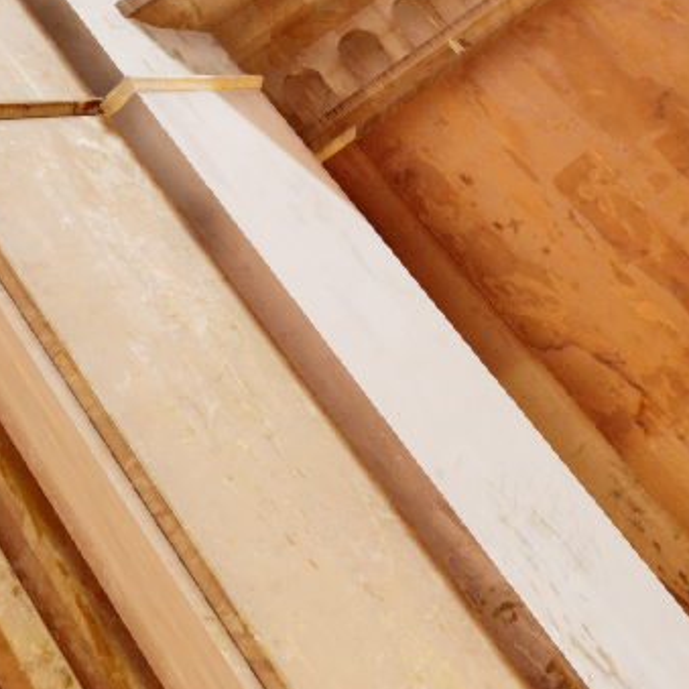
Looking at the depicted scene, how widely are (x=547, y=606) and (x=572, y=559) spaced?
7.3 inches

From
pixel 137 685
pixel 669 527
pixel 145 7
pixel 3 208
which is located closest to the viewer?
pixel 137 685

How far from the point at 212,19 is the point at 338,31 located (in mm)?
470

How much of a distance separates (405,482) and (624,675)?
613mm

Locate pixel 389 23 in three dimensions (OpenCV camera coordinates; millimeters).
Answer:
(156, -1129, 2122)

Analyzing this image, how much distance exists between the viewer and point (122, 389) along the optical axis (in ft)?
3.96

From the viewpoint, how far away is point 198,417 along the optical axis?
1.28 metres

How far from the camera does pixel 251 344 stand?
4.82 feet

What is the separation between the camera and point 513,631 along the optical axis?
147 cm

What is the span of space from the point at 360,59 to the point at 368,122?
0.23m

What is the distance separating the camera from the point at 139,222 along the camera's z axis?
1441 millimetres

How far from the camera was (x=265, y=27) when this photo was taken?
1.97 m

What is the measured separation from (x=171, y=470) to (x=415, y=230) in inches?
47.8

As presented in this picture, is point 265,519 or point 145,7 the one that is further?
point 145,7

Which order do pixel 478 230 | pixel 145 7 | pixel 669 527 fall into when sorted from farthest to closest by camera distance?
pixel 478 230 → pixel 669 527 → pixel 145 7

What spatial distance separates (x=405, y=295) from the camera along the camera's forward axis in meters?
1.81

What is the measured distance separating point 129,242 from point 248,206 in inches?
12.6

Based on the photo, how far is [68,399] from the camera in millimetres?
1130

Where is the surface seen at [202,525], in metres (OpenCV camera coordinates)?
(-0.24, 0.30, 1.18)

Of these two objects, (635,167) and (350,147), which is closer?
(350,147)

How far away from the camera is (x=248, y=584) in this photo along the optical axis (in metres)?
1.18

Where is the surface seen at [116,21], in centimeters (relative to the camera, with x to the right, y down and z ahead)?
(-62, -88, 164)

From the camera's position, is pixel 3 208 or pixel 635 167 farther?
pixel 635 167
